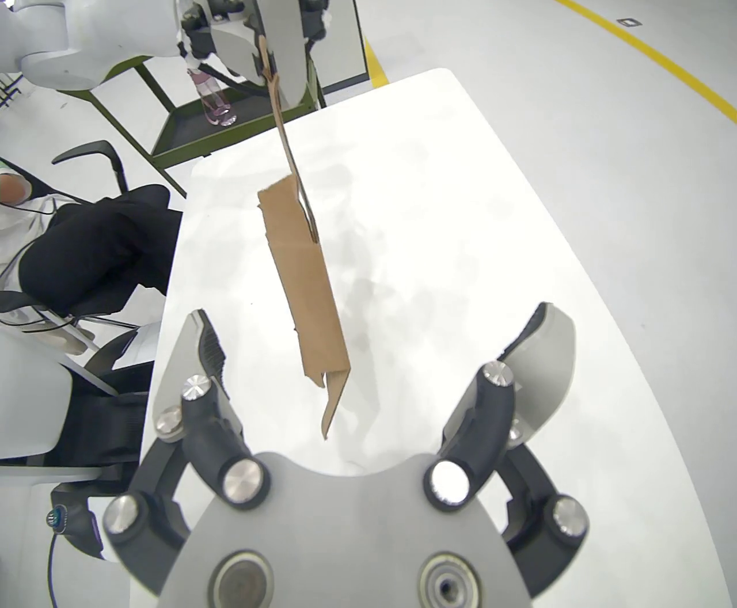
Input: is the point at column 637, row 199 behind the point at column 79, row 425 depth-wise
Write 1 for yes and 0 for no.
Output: 1
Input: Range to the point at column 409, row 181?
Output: about 16.5 in
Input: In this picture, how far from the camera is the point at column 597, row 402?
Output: about 9.8 in
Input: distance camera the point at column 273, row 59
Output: about 5.6 in
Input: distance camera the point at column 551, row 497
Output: about 2.6 in
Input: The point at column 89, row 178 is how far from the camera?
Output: about 68.9 in
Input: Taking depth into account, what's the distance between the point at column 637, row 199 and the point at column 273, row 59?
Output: about 53.1 in
